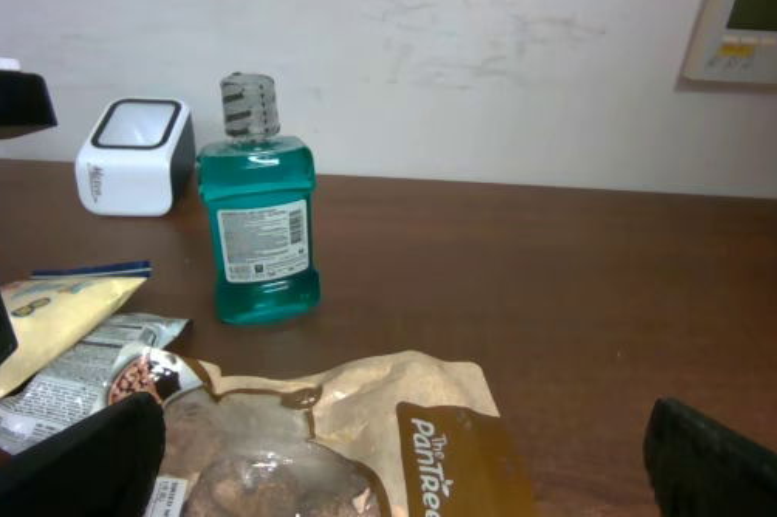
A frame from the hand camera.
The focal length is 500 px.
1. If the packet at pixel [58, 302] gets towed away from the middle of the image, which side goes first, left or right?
Left
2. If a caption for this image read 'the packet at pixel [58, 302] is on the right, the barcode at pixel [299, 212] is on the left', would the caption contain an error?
Yes
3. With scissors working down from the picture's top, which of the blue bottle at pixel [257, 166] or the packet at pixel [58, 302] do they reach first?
The blue bottle
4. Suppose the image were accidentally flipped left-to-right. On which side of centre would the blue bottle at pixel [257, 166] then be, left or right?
Right
